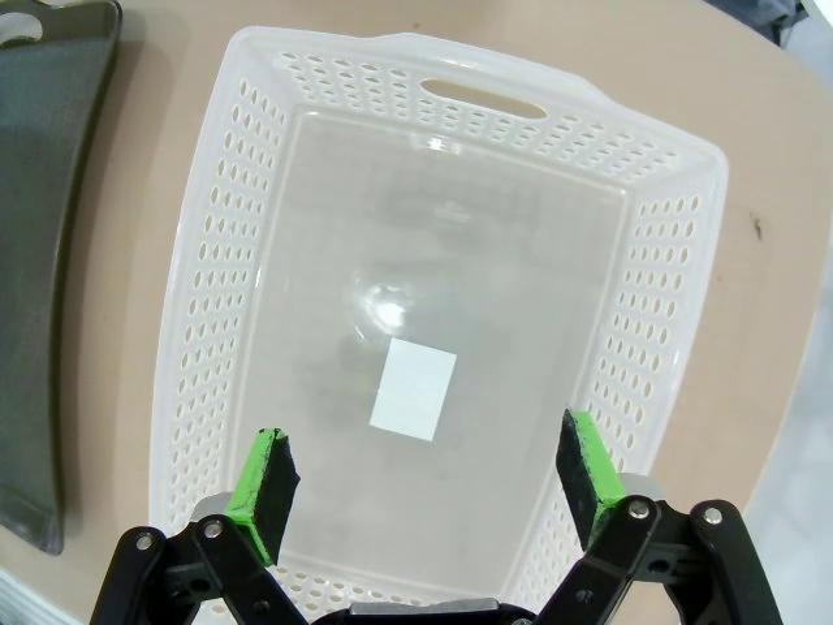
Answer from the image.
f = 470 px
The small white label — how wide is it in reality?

3.6 cm.

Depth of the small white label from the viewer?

25.5 cm.

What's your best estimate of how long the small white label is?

5.1 cm.

